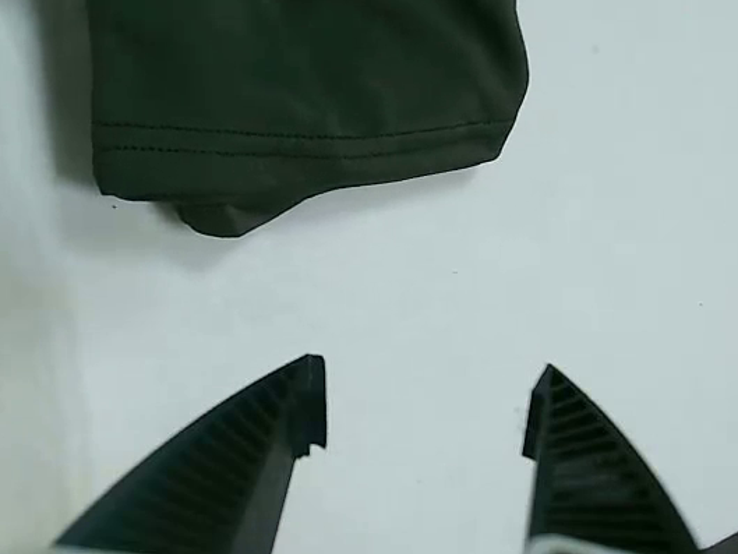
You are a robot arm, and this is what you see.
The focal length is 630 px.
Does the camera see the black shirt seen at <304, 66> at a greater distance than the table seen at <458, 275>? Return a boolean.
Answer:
false
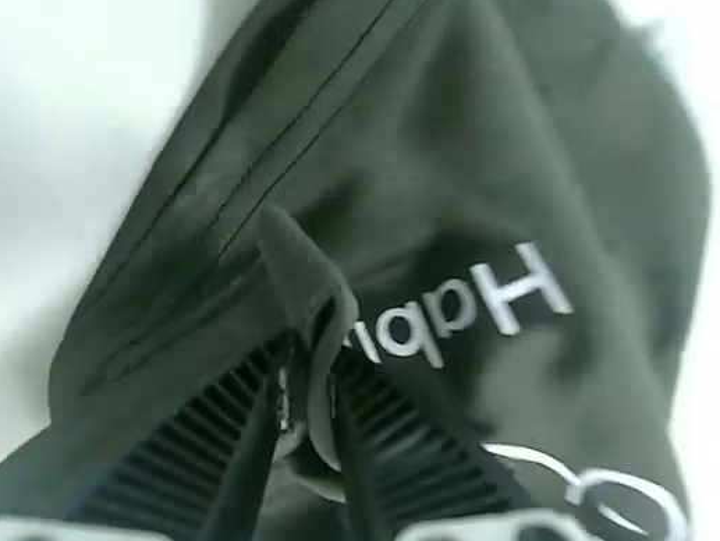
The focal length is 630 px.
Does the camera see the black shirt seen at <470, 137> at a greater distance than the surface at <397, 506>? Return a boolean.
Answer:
true
